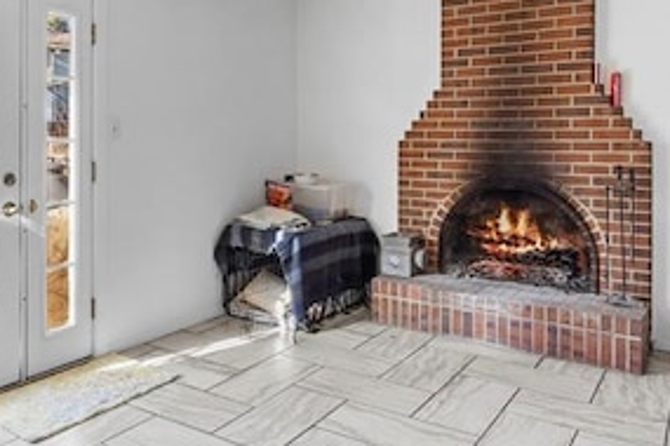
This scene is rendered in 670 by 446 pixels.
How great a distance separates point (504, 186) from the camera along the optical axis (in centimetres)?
408

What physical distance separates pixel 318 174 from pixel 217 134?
974 mm

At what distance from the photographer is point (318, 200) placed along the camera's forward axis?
4.41m

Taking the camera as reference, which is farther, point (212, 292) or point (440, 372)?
point (212, 292)

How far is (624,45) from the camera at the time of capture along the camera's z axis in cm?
369

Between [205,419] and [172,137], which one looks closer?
[205,419]

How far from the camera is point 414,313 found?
4079 millimetres

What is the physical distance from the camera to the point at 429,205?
4.34 meters

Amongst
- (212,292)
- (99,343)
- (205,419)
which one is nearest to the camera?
(205,419)

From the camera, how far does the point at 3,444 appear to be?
2.46 m

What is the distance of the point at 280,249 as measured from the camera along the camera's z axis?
12.9 feet

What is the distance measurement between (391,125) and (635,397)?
2.18 meters

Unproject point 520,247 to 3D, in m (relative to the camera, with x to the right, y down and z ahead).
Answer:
(1.16, 0.12, 4.20)

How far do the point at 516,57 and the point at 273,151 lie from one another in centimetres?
179

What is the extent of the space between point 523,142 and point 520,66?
0.47 metres

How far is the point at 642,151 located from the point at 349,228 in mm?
1810

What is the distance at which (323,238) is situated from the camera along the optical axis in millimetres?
4068

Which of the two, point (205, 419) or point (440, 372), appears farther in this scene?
point (440, 372)

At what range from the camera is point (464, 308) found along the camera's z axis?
3.90 m

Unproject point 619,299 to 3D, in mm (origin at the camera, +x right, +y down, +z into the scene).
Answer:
(1554, 389, 3752)

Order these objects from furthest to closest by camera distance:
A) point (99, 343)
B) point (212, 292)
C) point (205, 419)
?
point (212, 292)
point (99, 343)
point (205, 419)

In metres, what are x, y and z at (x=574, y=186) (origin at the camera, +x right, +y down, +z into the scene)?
(1.40, -0.25, 3.88)

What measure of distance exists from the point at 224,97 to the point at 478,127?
167 cm
